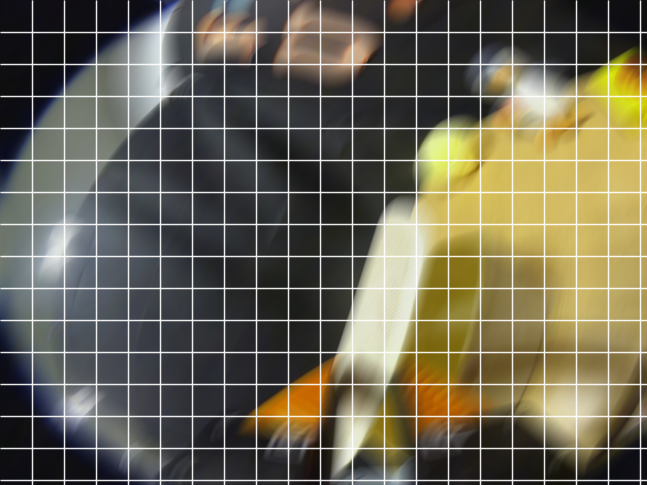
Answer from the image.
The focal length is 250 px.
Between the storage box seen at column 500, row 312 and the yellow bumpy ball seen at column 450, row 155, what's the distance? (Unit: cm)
41.7 cm
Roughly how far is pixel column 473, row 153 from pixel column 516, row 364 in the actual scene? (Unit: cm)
46.5 cm
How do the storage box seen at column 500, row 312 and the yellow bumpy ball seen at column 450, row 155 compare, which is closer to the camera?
the storage box
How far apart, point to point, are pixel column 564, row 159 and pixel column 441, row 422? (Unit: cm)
45.9 cm
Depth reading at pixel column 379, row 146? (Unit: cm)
94.2 cm
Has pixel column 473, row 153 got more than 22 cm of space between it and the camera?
yep
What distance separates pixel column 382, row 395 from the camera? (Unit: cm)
10.8 cm
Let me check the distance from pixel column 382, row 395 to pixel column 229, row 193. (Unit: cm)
90.4 cm
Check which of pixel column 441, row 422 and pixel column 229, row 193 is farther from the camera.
pixel column 229, row 193
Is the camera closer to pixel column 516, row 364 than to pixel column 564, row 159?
yep
